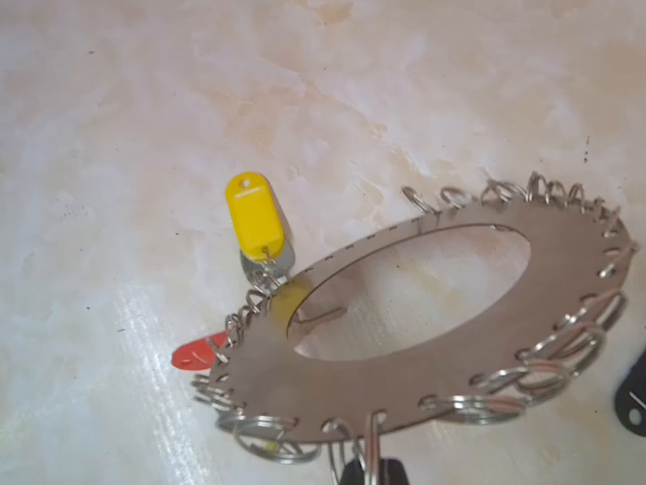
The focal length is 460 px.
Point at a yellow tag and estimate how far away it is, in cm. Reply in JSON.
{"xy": [252, 206], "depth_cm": 21.5}
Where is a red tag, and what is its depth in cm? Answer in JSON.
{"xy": [193, 357], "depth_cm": 22.0}
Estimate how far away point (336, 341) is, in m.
0.22
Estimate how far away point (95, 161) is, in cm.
25.5
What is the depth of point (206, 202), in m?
0.24
